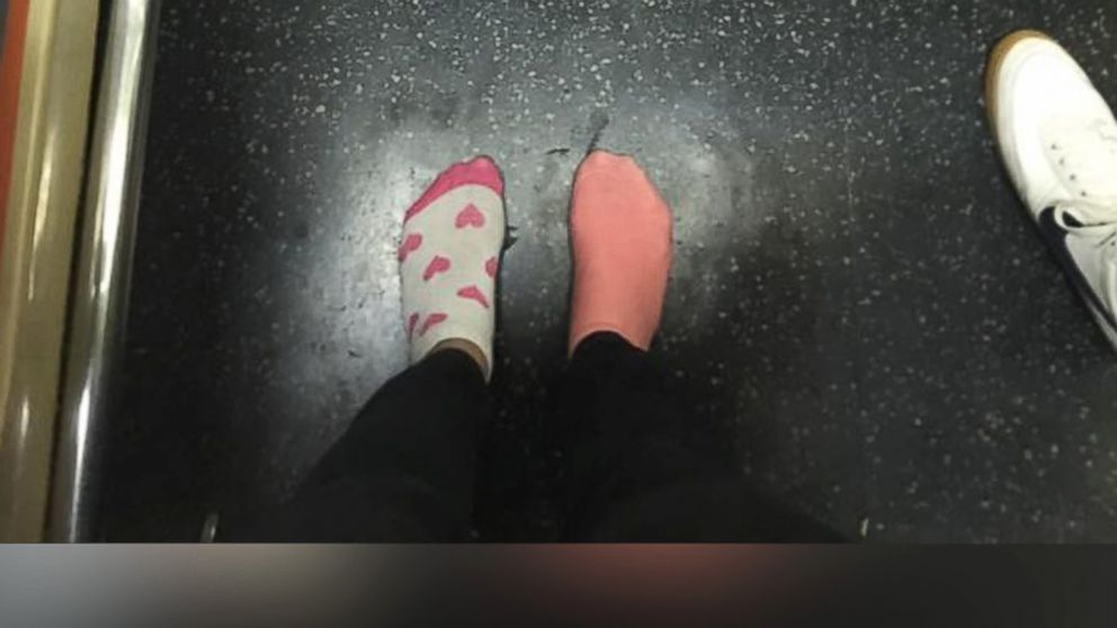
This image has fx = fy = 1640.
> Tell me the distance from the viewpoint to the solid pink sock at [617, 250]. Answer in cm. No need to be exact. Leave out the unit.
155
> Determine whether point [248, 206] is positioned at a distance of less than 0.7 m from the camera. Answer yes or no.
no
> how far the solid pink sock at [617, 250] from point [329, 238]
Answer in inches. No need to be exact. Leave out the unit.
11
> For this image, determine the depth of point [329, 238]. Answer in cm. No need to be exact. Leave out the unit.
154
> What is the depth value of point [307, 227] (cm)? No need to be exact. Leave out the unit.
154
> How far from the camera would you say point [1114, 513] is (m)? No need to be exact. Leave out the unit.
1.51
